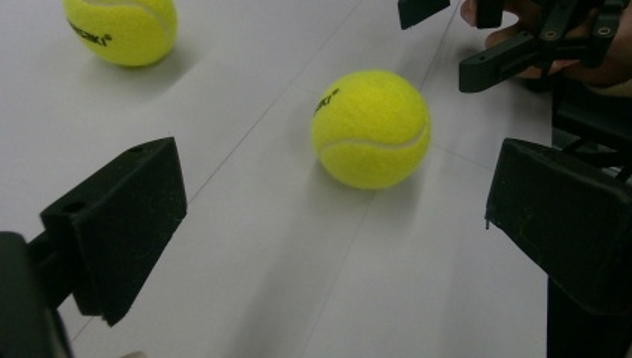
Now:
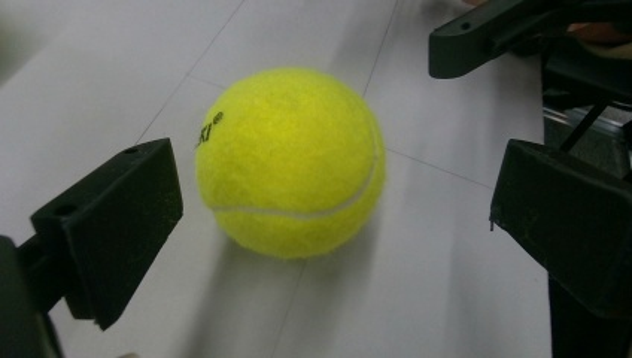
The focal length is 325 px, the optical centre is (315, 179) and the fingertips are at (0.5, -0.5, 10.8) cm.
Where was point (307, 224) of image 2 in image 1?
[385, 152]
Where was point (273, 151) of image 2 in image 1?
[370, 106]
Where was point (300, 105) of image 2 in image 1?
[385, 85]
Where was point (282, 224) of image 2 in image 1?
[370, 150]
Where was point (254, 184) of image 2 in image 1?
[357, 124]
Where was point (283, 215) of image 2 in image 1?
[372, 144]
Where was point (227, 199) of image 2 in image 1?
[338, 134]
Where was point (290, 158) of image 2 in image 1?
[379, 111]
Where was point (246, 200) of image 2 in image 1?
[351, 134]
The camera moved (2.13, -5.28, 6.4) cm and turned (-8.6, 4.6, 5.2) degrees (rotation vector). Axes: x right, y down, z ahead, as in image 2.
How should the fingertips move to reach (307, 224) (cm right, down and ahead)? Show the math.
Match in image 1: (385, 152)
Lens distortion: small
With the camera's turn undone = (385, 152) rotated by (8.6, -4.6, -5.2) degrees = (355, 97)
Disparity in y = 97 - 224 = -127 px
Pixels from centre = 97 - 179 = -82 px
Depth = (focal length × move down - pixels from centre × move ahead) / disparity = (325 × (-5.28) - (-82) × 6.4) / (-127) = (-1716 - (-524.8)) / (-127) = -1191.2 / (-127) = 9.4 cm
Right of the camera = (x - centre x) × depth / focal length = (307 - 315) × 9.4 / 325 = -0.2 cm
Down from the camera = (y - centre y) × depth / focal length = (224 - 179) × 9.4 / 325 = 1.3 cm
Offset = (right, down, depth) - fingertips = (-0.2, 1.3, 9.4) - (0.5, -0.5, 10.8) = (-0.7, 1.8, -1.4) cm
If I closed now, would that point be between the fingertips? maybe
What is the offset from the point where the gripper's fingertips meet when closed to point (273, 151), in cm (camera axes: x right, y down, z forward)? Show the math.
Match in image 1: (370, 106)
Lens distortion: small
With the camera's turn undone = (370, 106) rotated by (8.6, -4.6, -5.2) degrees = (336, 50)
Disparity in y = 50 - 151 = -101 px
Pixels from centre = 50 - 179 = -129 px
Depth = (focal length × move down - pixels from centre × move ahead) / disparity = (325 × (-5.28) - (-129) × 6.4) / (-101) = (-1716 - (-825.6)) / (-101) = -890.4 / (-101) = 8.8 cm
Right of the camera = (x - centre x) × depth / focal length = (273 - 315) × 8.8 / 325 = -1.1 cm
Down from the camera = (y - centre y) × depth / focal length = (151 - 179) × 8.8 / 325 = -0.8 cm
Offset = (right, down, depth) - fingertips = (-1.1, -0.8, 8.8) - (0.5, -0.5, 10.8) = (-1.6, -0.3, -2.0) cm
If I closed now, would that point be between the fingertips? yes
